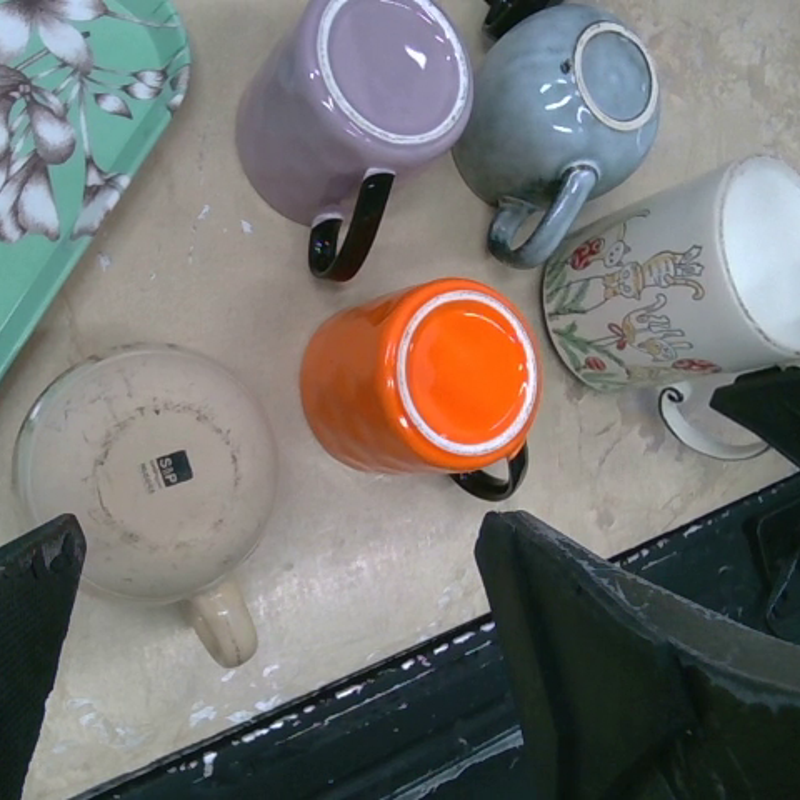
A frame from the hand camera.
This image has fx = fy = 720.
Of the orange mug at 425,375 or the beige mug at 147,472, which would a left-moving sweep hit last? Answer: the beige mug
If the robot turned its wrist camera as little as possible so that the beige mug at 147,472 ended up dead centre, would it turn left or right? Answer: left
